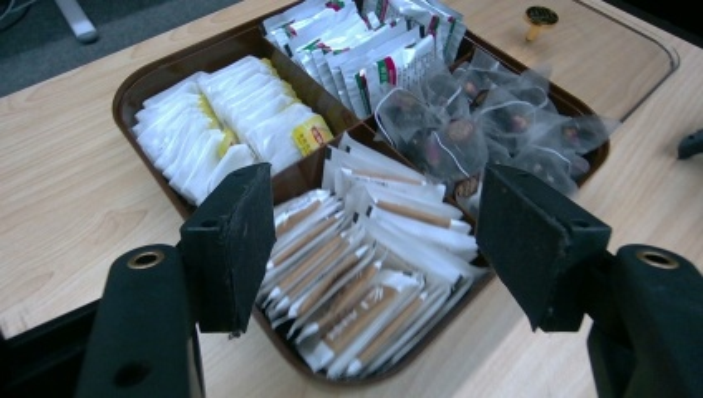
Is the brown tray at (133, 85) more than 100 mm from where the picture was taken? Yes.
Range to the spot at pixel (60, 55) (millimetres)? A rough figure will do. 1272 mm.
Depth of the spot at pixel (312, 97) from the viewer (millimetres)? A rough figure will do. 276 mm.
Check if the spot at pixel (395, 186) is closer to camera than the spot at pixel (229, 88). Yes.
